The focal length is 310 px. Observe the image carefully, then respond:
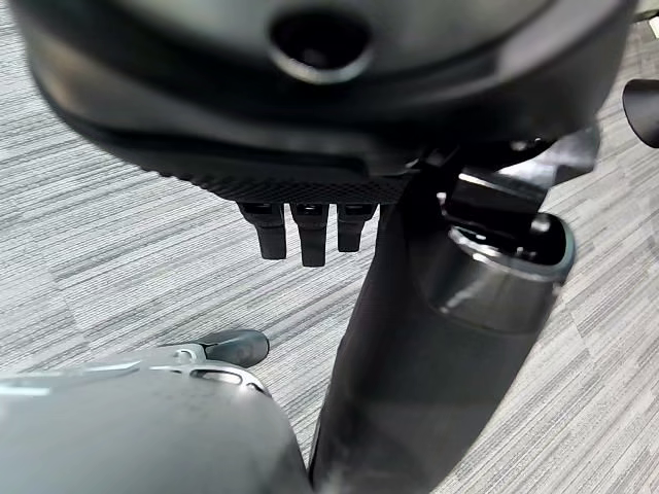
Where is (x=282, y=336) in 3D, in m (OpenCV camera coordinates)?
(-0.113, 0.140, 0.568)

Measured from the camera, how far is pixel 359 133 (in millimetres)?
55

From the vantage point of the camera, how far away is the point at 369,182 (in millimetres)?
72

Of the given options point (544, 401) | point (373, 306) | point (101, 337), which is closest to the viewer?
point (373, 306)

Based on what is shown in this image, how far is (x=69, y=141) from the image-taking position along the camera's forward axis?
0.510 m

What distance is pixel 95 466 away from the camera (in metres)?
0.127

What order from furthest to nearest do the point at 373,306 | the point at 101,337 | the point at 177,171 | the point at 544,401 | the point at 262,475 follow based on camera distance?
the point at 544,401 → the point at 101,337 → the point at 262,475 → the point at 373,306 → the point at 177,171

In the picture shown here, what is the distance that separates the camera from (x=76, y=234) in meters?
0.505

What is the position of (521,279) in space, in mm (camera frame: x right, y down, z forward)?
(38, 4, 67)

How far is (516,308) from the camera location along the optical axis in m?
0.069

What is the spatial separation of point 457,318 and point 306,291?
52.3 centimetres

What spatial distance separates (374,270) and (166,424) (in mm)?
141

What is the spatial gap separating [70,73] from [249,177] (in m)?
0.032

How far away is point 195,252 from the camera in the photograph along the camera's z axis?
0.543m

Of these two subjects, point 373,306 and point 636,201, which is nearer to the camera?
point 373,306

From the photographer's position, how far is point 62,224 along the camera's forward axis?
50.1cm

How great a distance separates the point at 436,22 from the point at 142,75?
4.4 centimetres

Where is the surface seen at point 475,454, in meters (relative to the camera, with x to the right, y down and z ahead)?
(0.277, 0.413, 0.660)

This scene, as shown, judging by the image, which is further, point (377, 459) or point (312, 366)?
point (312, 366)

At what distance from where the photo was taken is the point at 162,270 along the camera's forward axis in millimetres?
529

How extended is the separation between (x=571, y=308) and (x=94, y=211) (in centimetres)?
103.4

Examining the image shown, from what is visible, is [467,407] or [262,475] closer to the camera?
[467,407]

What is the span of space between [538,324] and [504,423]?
2.521 ft
